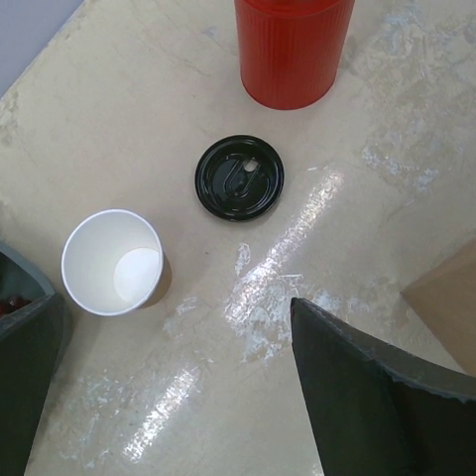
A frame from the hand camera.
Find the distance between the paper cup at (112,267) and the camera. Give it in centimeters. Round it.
40 centimeters
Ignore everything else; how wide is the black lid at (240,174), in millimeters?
87 millimeters
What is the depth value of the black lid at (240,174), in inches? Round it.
16 inches
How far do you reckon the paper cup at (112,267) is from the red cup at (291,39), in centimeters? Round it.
27 centimeters
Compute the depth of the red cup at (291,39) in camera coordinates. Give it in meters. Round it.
0.32 meters
